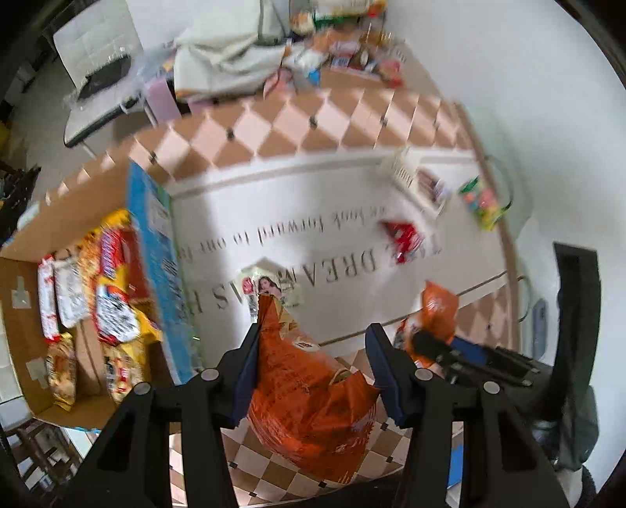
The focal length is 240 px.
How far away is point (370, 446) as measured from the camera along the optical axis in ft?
0.93

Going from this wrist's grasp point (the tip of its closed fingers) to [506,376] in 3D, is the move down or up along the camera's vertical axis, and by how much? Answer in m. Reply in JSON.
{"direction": "down", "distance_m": 0.039}

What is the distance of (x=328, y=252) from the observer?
290 mm

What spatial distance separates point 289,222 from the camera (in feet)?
0.93

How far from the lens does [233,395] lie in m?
0.07

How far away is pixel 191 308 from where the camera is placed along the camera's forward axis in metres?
0.26

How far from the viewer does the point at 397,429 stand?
0.958 ft

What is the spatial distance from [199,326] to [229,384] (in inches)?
8.43

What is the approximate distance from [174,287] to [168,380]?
0.13 meters

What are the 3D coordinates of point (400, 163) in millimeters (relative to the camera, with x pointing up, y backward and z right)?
(137, -285, 115)

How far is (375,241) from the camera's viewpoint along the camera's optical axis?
0.30 m

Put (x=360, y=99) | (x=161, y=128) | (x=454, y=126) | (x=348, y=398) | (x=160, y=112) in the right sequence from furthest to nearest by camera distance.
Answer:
1. (x=160, y=112)
2. (x=454, y=126)
3. (x=360, y=99)
4. (x=161, y=128)
5. (x=348, y=398)

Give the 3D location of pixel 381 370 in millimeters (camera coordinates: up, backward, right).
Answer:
(-43, -89, 28)

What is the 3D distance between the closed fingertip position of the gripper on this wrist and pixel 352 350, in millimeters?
180

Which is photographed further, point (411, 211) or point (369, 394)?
point (411, 211)

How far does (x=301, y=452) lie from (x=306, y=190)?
0.27 meters

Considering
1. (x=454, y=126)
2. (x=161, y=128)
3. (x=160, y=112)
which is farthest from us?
(x=160, y=112)

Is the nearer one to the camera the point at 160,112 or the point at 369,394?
the point at 369,394

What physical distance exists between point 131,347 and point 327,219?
0.28 metres

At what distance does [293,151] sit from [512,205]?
1.507ft

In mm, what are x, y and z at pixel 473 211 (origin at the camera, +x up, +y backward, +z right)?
(93, -337, 272)

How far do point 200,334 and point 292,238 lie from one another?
0.525ft

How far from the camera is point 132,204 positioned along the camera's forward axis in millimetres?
147

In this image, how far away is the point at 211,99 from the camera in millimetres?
656

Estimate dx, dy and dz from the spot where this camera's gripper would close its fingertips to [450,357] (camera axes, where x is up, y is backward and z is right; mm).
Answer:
(-29, -7, 95)

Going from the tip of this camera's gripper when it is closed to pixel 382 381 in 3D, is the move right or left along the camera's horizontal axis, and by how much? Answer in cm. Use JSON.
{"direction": "right", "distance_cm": 2.8}

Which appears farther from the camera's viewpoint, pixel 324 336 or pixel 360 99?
pixel 360 99
